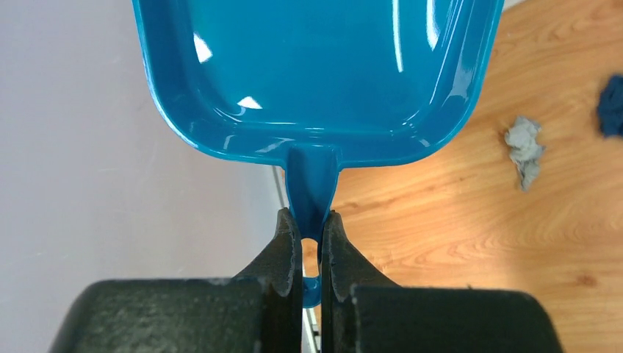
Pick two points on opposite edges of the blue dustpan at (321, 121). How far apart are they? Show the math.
Physical span ≈ 10.3 cm
Edges: (167, 121), (466, 121)
Span in the image = 466 - 167 = 299 px
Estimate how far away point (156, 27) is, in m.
0.106
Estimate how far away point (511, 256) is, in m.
0.358
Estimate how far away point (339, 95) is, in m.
0.126
